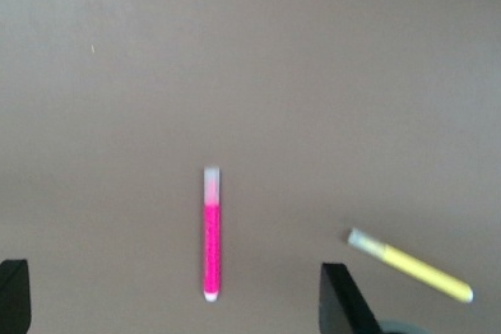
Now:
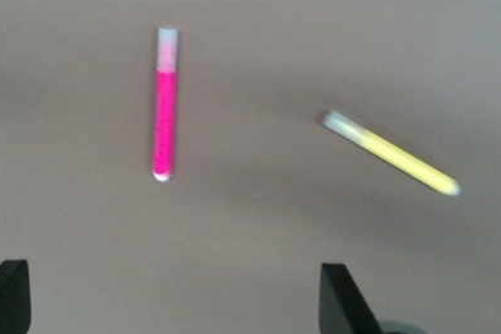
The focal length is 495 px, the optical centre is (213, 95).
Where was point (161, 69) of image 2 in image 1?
[207, 202]
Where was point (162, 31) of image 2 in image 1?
[207, 170]
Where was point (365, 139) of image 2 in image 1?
[385, 254]
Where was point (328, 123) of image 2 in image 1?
[351, 241]
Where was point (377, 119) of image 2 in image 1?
[392, 235]
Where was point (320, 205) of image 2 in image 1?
hidden
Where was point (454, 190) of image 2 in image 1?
[467, 297]
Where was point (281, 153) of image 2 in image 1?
[312, 270]
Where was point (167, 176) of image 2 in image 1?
[215, 296]
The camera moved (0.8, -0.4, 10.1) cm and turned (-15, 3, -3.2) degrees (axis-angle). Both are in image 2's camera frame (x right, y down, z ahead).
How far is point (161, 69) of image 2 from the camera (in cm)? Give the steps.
In image 1: (207, 202)
Lens distortion: small
Corrected for the turn = (207, 202) rotated by (15, -3, 3.2) degrees = (179, 70)
Shift in x = 179 - 161 = 18 px
Pixels from centre = 179 - 213 = -34 px
Depth = (focal length * move right - pixels from centre * move ahead) / shift = (495 * 0.8 - (-34) * 10.1) / 18 = (396 - (-343.4)) / 18 = 739.4 / 18 = 41.1 cm
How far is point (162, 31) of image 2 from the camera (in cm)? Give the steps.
In image 1: (207, 170)
Lens distortion: small
Corrected for the turn = (207, 170) rotated by (15, -3, 3.2) degrees = (180, 38)
Shift in x = 180 - 162 = 18 px
Pixels from centre = 180 - 213 = -33 px
Depth = (focal length * move right - pixels from centre * move ahead) / shift = (495 * 0.8 - (-33) * 10.1) / 18 = (396 - (-333.3)) / 18 = 729.3 / 18 = 40.5 cm
